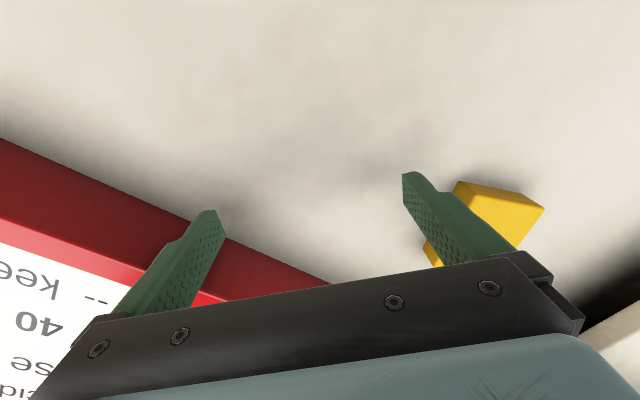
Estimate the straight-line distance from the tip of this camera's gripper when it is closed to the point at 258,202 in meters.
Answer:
0.040

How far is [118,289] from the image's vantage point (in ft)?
0.450

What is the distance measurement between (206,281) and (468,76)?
187 mm

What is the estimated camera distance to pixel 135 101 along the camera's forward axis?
0.454 feet

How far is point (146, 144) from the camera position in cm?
15.0

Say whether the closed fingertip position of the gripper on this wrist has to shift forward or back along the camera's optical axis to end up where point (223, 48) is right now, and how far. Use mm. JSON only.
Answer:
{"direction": "back", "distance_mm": 24}

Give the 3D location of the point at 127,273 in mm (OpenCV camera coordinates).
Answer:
(-100, 38, 132)

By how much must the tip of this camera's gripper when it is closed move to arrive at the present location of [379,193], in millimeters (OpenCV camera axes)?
(47, -8, 20)

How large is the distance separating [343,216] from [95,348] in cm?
14.0

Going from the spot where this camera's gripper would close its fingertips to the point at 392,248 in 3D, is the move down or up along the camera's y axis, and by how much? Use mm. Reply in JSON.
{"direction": "down", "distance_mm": 34}

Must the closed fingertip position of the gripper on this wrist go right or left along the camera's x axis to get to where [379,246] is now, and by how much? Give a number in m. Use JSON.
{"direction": "right", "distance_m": 0.052}

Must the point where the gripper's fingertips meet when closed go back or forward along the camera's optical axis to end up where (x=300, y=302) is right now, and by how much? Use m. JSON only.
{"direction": "back", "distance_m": 0.091}

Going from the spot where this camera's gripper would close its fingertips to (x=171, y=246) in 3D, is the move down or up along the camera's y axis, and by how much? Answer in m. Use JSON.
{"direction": "down", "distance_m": 0.019}

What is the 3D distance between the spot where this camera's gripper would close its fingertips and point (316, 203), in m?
0.022

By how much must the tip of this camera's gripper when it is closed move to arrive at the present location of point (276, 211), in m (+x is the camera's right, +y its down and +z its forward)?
(-0.024, 0.004, 0.023)

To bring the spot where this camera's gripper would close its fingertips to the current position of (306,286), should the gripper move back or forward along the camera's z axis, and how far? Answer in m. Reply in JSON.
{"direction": "forward", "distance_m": 0.038}

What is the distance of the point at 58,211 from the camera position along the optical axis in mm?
130

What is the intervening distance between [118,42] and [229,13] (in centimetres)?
5.7

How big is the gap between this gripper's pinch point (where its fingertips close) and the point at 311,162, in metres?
0.028

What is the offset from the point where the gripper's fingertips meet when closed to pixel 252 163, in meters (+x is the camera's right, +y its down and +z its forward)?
(-0.036, -0.026, 0.006)
